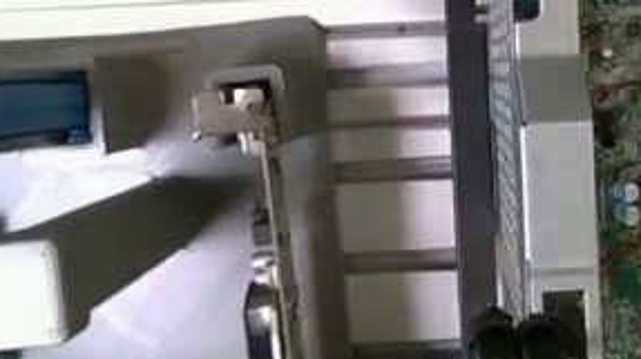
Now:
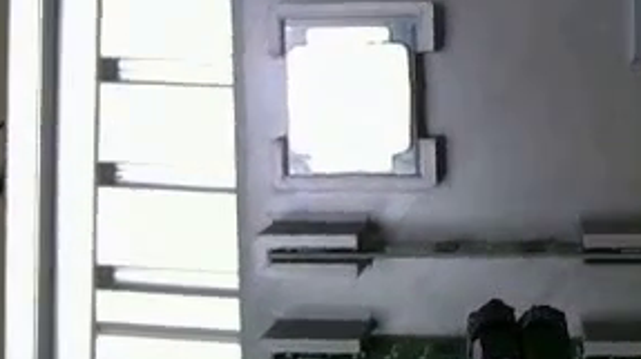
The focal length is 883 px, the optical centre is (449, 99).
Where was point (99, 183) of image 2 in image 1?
out of view
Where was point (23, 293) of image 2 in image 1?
out of view
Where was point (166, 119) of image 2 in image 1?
out of view
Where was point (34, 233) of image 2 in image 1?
out of view
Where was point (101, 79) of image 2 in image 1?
out of view
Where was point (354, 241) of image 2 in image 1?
out of view
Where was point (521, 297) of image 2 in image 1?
out of view
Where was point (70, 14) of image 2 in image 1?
out of view
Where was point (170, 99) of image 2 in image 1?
out of view
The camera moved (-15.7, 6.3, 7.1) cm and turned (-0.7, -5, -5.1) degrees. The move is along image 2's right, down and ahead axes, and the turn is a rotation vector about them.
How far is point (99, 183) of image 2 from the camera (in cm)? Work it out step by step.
In image 1: out of view, so can't triangulate
Depth ~ 33.4 cm
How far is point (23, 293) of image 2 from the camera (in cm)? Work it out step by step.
In image 1: out of view, so can't triangulate
Depth ~ 33.3 cm
